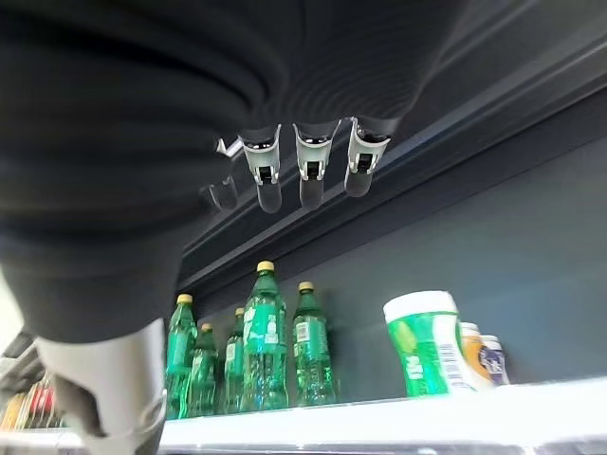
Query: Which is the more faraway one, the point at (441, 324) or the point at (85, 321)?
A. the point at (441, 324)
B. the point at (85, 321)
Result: A.
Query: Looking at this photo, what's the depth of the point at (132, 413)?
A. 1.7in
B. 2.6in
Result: B.
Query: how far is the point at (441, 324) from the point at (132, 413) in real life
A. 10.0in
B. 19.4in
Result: A.
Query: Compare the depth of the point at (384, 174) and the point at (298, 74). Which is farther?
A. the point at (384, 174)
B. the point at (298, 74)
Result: A.
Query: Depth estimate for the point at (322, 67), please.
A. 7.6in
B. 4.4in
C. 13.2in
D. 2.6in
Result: D.
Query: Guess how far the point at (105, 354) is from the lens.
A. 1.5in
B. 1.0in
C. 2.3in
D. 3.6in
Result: C.
